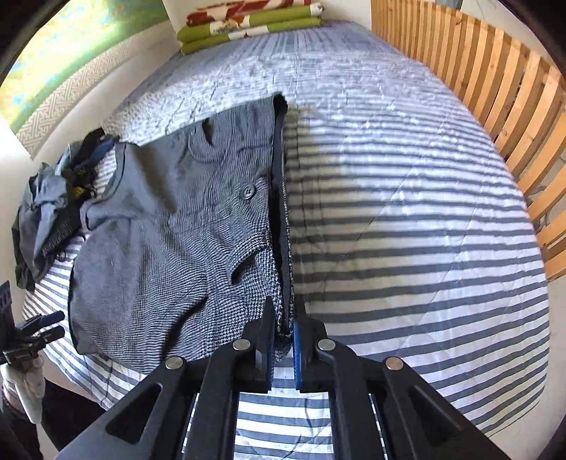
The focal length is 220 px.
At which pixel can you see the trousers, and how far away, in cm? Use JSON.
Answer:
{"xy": [169, 230], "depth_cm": 24.0}

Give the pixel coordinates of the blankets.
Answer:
(247, 25)

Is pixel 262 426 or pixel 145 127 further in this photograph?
pixel 145 127

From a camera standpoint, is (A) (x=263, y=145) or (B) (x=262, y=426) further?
(A) (x=263, y=145)

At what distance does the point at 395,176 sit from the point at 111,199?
18.62 inches

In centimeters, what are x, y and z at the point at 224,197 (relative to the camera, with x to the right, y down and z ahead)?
(-6.7, -5.3, 23.9)

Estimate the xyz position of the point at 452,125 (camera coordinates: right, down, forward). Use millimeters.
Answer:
(316, -223, 269)

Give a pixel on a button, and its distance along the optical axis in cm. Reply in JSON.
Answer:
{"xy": [247, 192], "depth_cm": 23.1}

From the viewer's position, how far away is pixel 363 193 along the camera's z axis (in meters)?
0.239

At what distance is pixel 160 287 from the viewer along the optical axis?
21.2 centimetres

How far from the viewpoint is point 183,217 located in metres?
0.244

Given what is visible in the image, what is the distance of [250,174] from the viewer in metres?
0.247

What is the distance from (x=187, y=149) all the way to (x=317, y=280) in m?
0.280

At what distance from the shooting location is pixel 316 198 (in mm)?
245

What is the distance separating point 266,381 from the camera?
0.061m

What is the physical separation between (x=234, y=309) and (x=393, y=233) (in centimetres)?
17.5

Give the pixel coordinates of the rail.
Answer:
(495, 81)

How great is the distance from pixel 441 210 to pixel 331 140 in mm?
178

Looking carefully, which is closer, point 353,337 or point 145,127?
point 353,337

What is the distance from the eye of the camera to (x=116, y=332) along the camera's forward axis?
193 mm

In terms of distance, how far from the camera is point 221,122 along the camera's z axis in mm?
314
